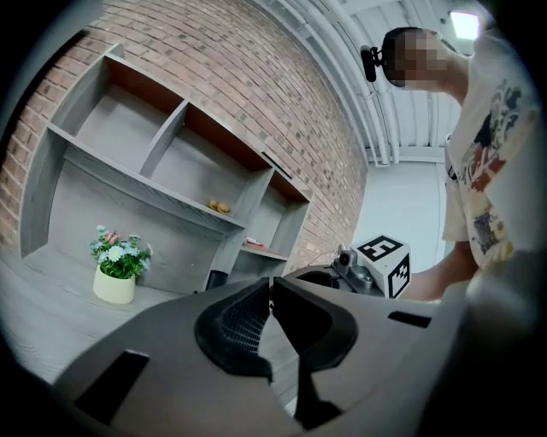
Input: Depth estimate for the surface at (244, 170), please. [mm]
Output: 481 millimetres
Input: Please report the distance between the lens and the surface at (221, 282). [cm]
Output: 31.4 centimetres
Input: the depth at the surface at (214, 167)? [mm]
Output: 408 millimetres
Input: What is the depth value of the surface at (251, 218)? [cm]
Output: 38.1 centimetres
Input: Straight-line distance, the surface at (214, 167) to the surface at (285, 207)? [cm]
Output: 38.1 centimetres
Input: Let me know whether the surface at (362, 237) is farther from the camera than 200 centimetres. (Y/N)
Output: N
